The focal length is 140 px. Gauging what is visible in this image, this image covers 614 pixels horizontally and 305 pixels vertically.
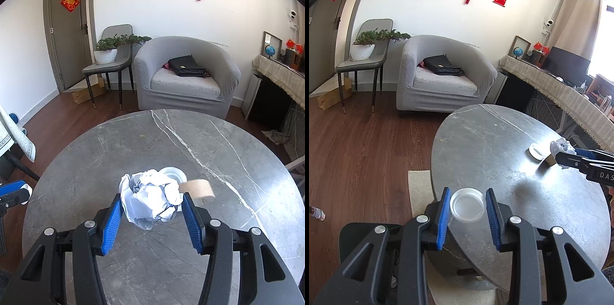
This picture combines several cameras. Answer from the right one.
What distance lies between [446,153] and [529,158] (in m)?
0.162

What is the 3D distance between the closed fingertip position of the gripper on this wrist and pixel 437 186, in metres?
0.045

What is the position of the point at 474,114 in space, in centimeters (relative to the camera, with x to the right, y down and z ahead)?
(2.7, -8.4, 31.1)

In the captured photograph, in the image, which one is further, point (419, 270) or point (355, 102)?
point (355, 102)

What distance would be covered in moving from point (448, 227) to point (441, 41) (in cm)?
148.3

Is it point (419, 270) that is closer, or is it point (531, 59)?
point (419, 270)

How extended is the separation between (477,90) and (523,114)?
723mm

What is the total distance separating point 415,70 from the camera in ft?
2.637

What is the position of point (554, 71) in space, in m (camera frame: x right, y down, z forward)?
(1.057, -0.947, 1.216)

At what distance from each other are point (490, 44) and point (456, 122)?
5.104 ft

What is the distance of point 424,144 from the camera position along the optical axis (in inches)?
37.27

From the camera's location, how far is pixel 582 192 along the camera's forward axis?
0.233 metres

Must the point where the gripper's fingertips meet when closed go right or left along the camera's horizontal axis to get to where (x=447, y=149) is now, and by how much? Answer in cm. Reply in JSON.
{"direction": "left", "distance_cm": 2.6}

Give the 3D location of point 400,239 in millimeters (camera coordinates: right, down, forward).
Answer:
(-34, 47, 62)

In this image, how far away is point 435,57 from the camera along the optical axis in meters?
1.111

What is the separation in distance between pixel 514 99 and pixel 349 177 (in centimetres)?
174.8

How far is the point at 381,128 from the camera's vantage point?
37.01 inches

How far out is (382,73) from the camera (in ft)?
3.690

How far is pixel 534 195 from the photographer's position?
0.192 meters

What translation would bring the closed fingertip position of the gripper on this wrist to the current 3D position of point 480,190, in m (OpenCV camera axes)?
(0.017, 0.009, 0.043)

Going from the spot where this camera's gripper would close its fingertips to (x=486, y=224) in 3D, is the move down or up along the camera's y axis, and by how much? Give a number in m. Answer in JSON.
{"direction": "down", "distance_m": 0.040}

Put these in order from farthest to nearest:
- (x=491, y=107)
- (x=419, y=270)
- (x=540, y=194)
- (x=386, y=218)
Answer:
(x=386, y=218) > (x=491, y=107) > (x=540, y=194) > (x=419, y=270)

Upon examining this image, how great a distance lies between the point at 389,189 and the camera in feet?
2.143

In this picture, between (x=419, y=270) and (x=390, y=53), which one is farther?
(x=390, y=53)

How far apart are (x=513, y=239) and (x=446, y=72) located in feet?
3.888

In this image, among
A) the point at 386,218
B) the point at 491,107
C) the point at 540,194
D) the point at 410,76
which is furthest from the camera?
the point at 410,76

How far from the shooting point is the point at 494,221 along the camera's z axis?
0.266 ft
